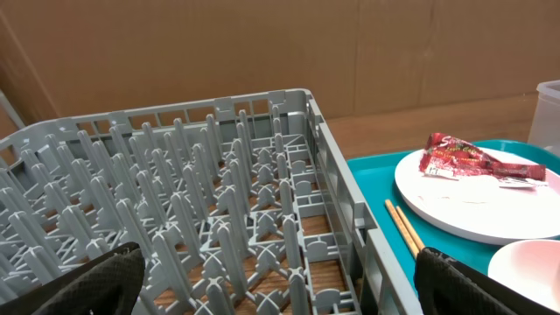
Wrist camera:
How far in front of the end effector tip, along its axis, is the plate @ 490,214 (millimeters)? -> 183 millimeters
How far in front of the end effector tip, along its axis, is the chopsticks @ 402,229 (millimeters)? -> 175 millimeters
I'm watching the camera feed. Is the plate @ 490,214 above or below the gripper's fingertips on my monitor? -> above
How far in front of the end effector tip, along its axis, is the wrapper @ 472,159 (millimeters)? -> 268 millimeters
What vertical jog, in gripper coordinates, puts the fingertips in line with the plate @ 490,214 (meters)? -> down: 0.122 meters
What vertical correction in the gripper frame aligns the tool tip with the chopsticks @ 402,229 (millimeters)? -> down: 136 millimeters
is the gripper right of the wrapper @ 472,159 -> no
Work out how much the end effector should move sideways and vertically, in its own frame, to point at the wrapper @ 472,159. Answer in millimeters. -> right: 257 millimeters, down: 96 millimeters
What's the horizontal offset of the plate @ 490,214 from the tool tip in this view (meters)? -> right: 0.233 meters
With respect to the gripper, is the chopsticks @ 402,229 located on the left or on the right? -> right
